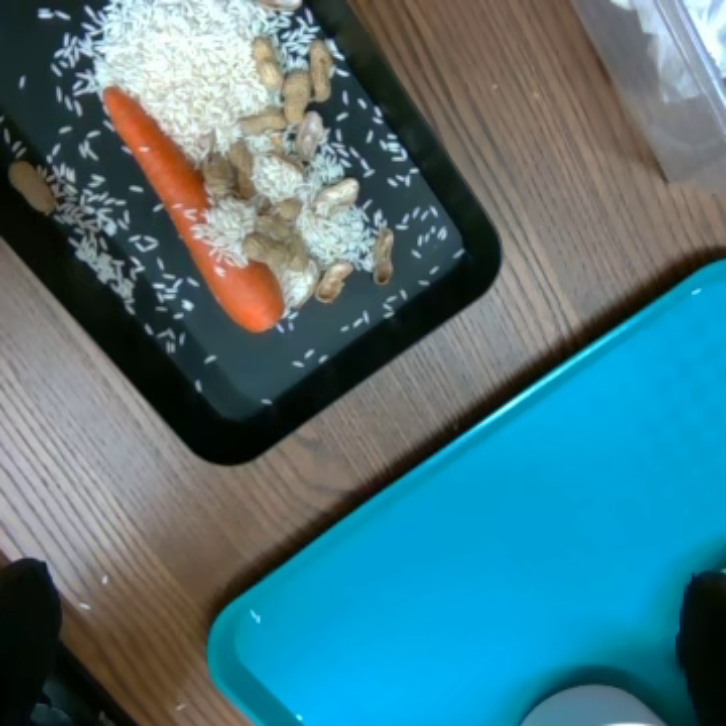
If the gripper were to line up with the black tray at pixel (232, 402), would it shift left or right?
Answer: Left.
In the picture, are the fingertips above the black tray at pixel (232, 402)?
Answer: No.
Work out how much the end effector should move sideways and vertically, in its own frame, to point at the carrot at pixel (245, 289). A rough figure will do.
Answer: To center the carrot at pixel (245, 289) on the tool axis, the gripper moves 6 centimetres to the left and 4 centimetres down.
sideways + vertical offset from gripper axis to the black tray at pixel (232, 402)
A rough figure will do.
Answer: Go 8 centimetres to the left and 11 centimetres down.
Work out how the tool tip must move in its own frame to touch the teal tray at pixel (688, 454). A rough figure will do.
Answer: In the gripper frame, the offset from the fingertips to the teal tray at pixel (688, 454) is 19 centimetres to the right, 15 centimetres down and 26 centimetres forward.
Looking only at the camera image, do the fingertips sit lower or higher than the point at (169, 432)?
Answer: The fingertips are lower in the camera image.
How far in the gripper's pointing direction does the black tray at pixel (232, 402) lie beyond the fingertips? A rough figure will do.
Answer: About 25 centimetres, forward only.
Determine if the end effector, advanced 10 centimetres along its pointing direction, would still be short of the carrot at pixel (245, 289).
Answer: Yes.
